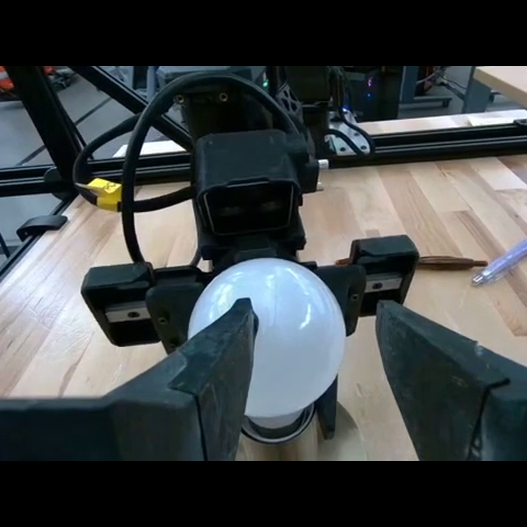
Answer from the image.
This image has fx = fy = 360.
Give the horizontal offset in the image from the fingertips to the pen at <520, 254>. Right 8.3 inches
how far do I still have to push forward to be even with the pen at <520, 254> About 8.8 inches
